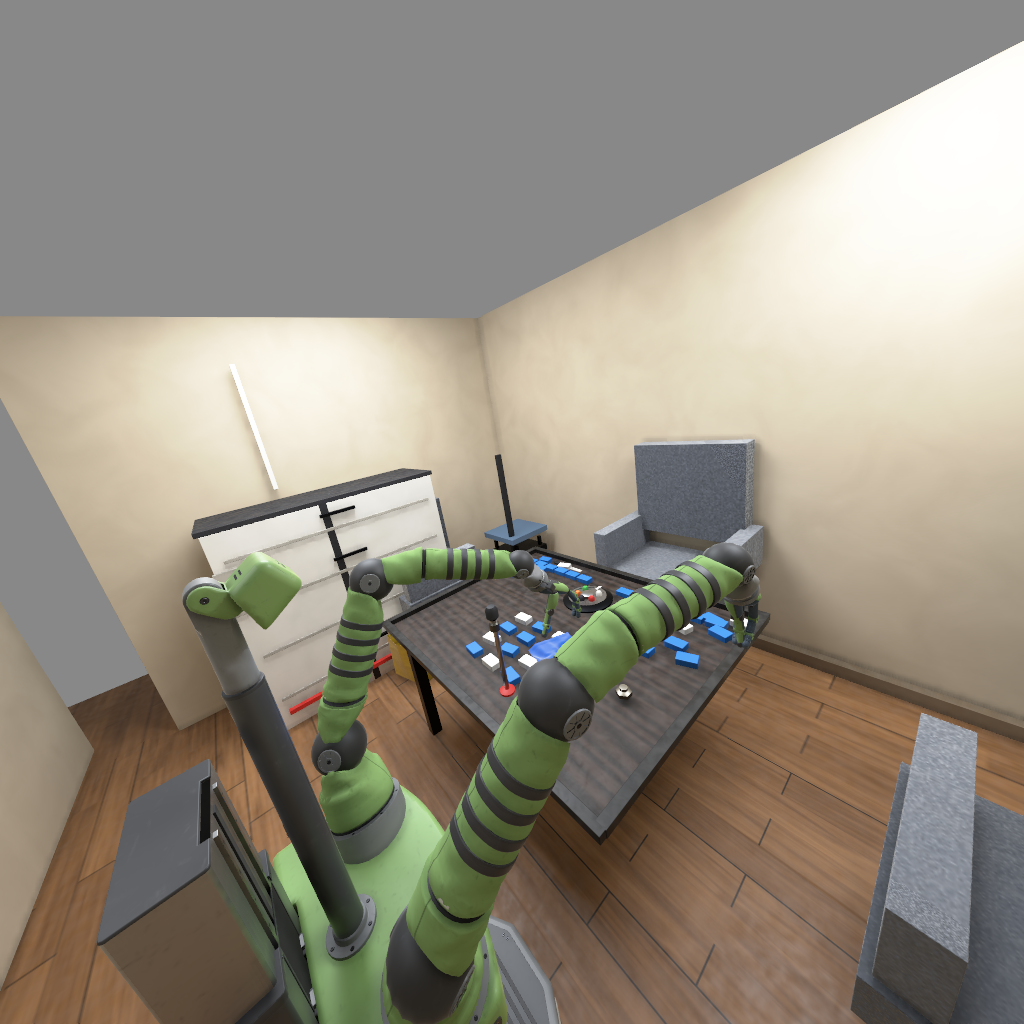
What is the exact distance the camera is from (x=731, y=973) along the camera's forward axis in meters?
1.126

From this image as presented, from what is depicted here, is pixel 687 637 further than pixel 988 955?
Yes

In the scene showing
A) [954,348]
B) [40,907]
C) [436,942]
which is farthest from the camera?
[40,907]

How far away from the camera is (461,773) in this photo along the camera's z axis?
1.889 meters

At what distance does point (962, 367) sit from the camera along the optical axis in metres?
1.455

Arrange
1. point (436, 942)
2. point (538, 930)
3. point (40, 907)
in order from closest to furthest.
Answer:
point (436, 942) → point (538, 930) → point (40, 907)

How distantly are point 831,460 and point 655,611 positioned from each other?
198.1 centimetres

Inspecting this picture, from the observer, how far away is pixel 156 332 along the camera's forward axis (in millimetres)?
2213

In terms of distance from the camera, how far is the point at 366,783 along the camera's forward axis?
83.1 cm

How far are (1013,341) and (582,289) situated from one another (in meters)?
2.083

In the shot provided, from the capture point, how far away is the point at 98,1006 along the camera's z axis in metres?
1.283

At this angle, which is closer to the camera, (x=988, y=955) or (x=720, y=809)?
(x=988, y=955)

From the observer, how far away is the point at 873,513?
70.46 inches

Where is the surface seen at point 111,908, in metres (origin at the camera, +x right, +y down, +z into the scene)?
(-0.457, 0.452, 0.418)

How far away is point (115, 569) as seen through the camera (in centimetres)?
222.6

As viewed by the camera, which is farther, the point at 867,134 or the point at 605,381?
the point at 605,381

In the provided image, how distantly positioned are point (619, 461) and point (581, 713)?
8.388 feet

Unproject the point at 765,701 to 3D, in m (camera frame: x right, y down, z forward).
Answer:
(1.386, 1.036, 2.002)

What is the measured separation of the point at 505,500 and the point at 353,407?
4.803 feet

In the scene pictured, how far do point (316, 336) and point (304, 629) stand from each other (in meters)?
2.109

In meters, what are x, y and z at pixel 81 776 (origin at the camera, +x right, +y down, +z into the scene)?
(-2.640, 1.622, 2.245)

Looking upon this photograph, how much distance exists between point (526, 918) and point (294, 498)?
8.283ft

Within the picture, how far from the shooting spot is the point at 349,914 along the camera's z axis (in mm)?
656
